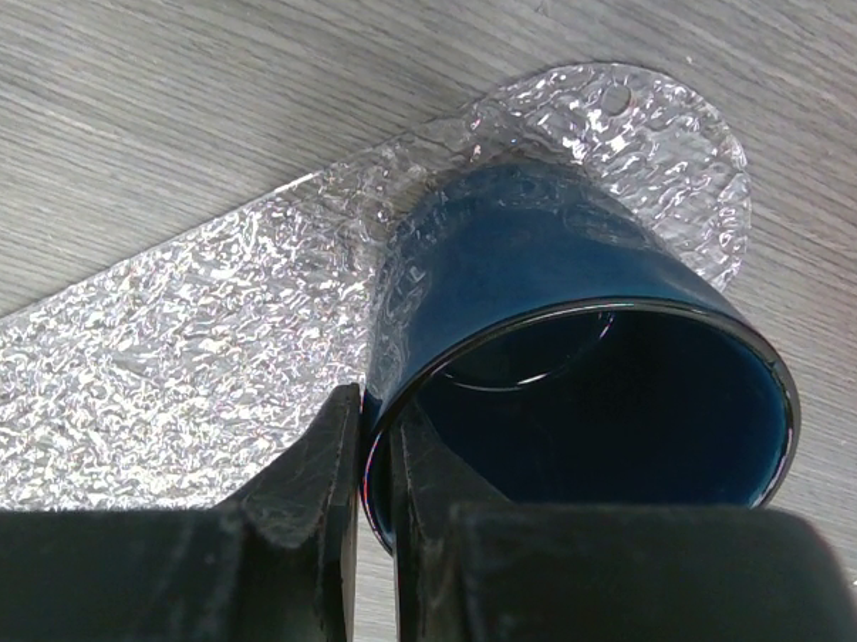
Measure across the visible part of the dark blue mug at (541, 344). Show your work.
Actual span ≈ 7.3 cm
Edge pixels: (370, 365), (744, 321)
Span in pixels = √((744 - 370)² + (365 - 321)²) = 377 px
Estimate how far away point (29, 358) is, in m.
0.205
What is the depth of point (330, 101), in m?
0.171
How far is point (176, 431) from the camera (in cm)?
22.5
